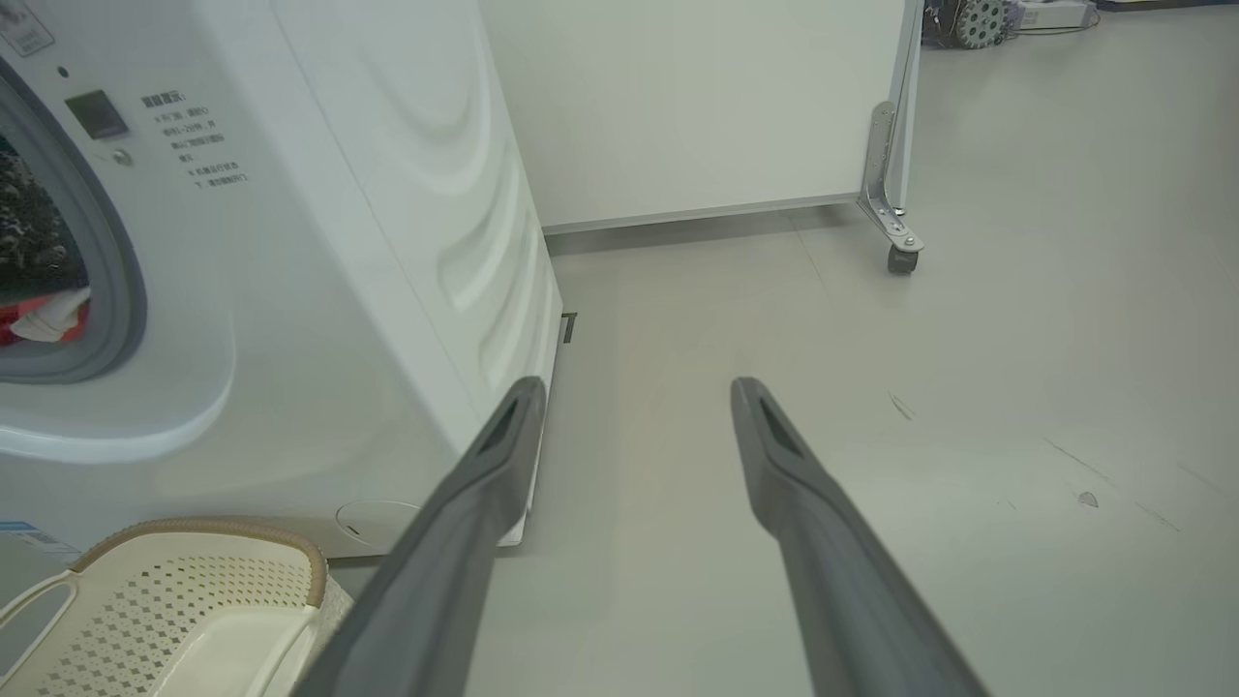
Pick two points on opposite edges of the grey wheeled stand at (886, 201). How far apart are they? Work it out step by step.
Physical size ≈ 25.6 cm
Edges: (870, 119), (901, 273)
Apparent size = √((901 - 870)² + (273 - 119)²) = 157 px
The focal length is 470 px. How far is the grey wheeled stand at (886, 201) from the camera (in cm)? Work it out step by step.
Depth = focal length × physical size / apparent size = 470 × 25.6 / 157 = 76.6 cm
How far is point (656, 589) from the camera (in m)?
0.458
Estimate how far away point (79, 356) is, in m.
0.317
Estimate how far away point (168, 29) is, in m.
0.182
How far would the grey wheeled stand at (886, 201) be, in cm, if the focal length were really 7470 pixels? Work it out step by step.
Depth = focal length × physical size / apparent size = 7470 × 25.6 / 157 = 1218.0 cm
